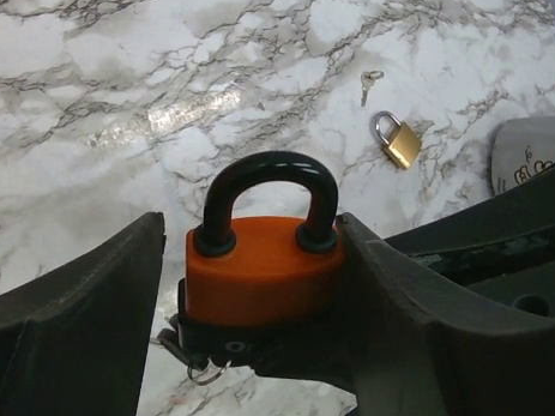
(1) Say which is more distant from the camera: the black shackle seen at <273, 164> or the key seen at <369, 77>.
Solution: That would be the key.
(2) How long would a straight line from the key seen at <369, 77> to the small brass padlock seen at <402, 145> be?
Solution: Roughly 7.3 cm.
(3) How long is the small brass padlock seen at <402, 145> please?
Solution: Roughly 5.5 cm.
